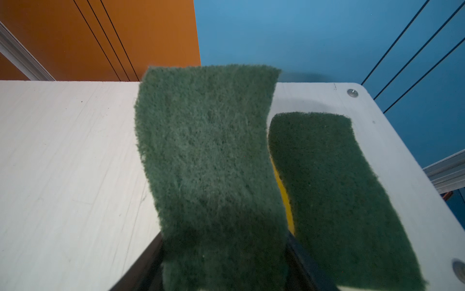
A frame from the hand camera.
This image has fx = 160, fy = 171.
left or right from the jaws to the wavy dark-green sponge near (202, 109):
Left
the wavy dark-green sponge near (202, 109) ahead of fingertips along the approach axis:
1.3 centimeters
